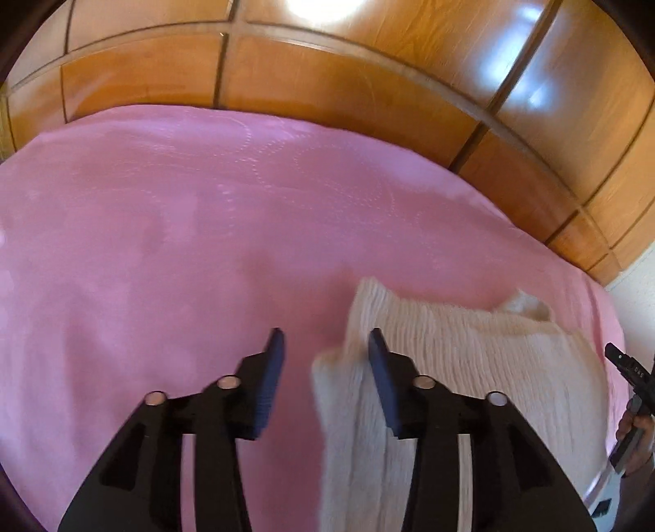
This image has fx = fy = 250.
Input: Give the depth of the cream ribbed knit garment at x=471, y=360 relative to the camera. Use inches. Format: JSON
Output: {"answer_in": 6.1}
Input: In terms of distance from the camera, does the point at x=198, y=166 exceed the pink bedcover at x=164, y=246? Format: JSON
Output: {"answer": true}
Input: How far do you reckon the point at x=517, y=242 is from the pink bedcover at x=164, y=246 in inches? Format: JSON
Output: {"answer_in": 19.6}
